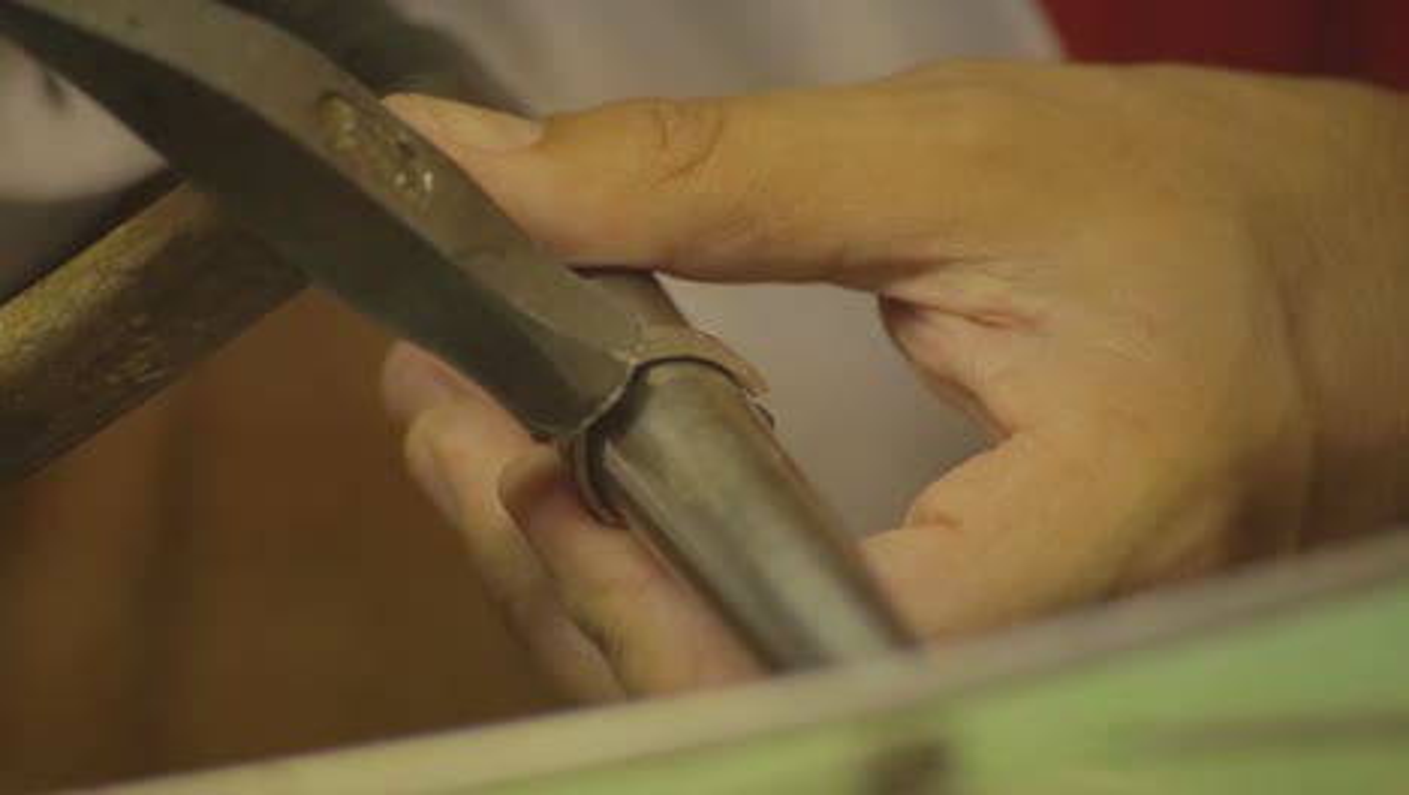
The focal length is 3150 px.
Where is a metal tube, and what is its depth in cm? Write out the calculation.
Pixel: (736, 510)
Opposite edges: (606, 278), (847, 660)
Size in pixels = sqrt((847 - 606)^2 + (660 - 278)^2) = 452 px
Actual size: about 5.0 cm
Depth = focal length * actual size / size in pixels = 3150 * 5.0 / 452 = 34.8 cm
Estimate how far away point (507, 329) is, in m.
0.358
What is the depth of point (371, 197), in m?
0.345
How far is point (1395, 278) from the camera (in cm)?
46.3
